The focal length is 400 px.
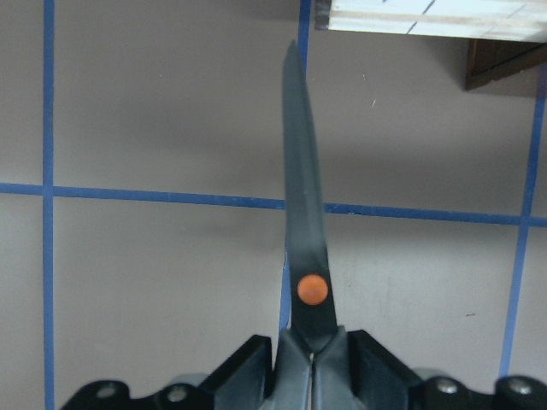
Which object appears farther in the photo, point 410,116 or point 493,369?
point 493,369

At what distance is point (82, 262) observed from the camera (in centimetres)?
39.8

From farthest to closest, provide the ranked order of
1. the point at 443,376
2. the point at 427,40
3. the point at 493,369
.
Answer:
the point at 493,369 > the point at 427,40 > the point at 443,376

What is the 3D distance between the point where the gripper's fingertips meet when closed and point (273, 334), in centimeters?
26.4

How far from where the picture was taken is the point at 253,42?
37.6 centimetres

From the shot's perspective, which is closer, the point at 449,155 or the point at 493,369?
the point at 449,155

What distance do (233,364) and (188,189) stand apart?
0.29m

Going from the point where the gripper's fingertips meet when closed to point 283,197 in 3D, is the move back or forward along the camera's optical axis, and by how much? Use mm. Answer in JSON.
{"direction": "forward", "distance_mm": 235}

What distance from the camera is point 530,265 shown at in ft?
1.35

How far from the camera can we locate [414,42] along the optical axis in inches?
14.95

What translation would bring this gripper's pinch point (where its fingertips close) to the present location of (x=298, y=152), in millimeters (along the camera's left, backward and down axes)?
(3, -10, -81)

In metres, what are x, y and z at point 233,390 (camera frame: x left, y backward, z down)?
(0.012, -0.110, 0.052)

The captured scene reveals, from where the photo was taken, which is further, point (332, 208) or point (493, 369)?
point (493, 369)

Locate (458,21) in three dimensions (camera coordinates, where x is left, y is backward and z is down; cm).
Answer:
(-11.3, -24.7, -11.4)

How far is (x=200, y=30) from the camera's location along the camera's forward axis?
1.224 ft

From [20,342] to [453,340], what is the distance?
1.486 ft

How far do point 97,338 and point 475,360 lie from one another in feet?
1.31

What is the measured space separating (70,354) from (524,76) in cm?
53.7

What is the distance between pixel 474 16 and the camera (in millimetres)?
237

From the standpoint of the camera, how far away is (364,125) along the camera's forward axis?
1.275ft

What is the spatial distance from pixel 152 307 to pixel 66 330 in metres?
0.09

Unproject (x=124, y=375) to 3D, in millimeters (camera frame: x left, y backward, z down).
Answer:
(160, -413, 179)

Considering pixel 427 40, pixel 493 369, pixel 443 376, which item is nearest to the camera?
pixel 443 376

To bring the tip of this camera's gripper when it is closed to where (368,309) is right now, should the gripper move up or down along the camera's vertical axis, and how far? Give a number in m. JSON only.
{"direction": "down", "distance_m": 0.051}

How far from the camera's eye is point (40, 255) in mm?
396

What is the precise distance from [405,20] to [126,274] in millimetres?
336

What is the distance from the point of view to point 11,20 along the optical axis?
1.206 feet
